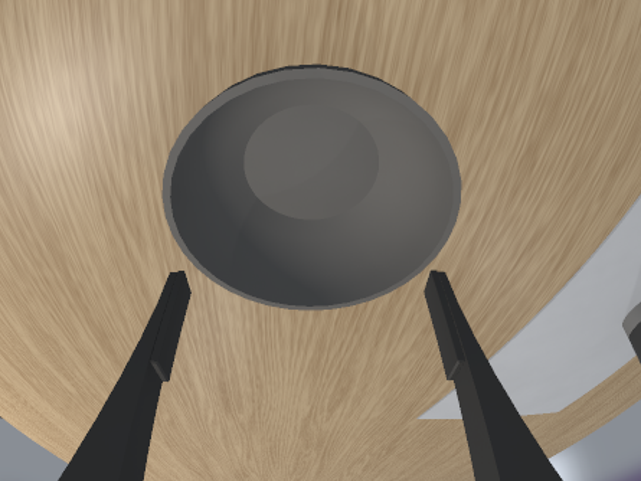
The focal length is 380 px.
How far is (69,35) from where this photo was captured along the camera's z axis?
11.1 centimetres

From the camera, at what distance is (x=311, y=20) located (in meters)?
0.118

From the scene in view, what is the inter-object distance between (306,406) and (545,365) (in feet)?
0.763

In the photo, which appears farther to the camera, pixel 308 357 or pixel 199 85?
pixel 308 357

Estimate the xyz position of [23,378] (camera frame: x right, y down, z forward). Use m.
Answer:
(-0.342, 0.157, 0.322)

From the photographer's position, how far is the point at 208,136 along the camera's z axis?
127 millimetres

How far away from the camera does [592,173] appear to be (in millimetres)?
161

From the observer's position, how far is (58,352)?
0.272 m

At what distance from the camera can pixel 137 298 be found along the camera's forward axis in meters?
0.219

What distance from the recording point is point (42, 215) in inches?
6.70

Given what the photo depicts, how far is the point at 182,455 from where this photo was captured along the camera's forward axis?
0.480 m

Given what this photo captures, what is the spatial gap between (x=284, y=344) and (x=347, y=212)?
125 mm

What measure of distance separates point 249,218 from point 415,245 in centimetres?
7.3

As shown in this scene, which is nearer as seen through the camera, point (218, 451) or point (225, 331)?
point (225, 331)

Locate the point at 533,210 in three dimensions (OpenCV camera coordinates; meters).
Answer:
(0.113, -0.016, 0.178)

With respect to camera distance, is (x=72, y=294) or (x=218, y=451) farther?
(x=218, y=451)

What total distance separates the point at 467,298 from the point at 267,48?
0.186m
